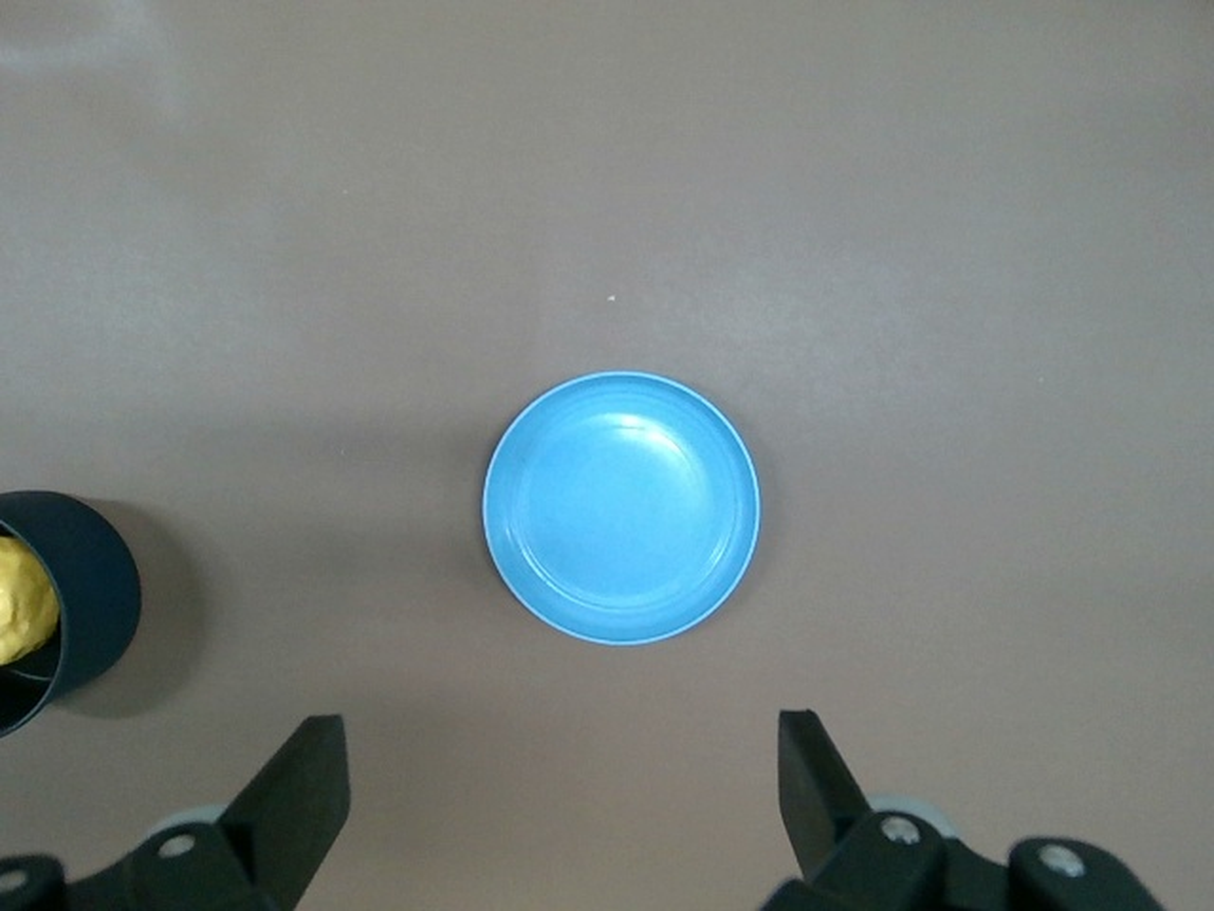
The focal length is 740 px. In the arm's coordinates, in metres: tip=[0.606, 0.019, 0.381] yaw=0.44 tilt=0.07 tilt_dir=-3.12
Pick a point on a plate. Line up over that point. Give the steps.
Plate: at (621, 484)
Where the gripper would land: (624, 494)
Gap right in the picture: about -0.002 m
Gap up in the picture: about 0.007 m
Picture right, in the arm's axes = (cos(yaw), sin(yaw)) = (cos(0.44), sin(0.44)) = (0.905, 0.426)
Picture up, in the arm's axes = (-sin(yaw), cos(yaw)) = (-0.426, 0.905)
Move = gap right * picture right + gap up * picture up = -0.002 * (0.905, 0.426) + 0.007 * (-0.426, 0.905) = (-0.005, 0.005) m
Goal = tip + move = (0.606, 0.019) + (-0.005, 0.005) = (0.601, 0.024) m
Length of the move = sqrt((-0.005)^2 + 0.005^2) = 0.007 m
Lined up before moving (within 0.02 m)? 0.007 < 0.02, so yes
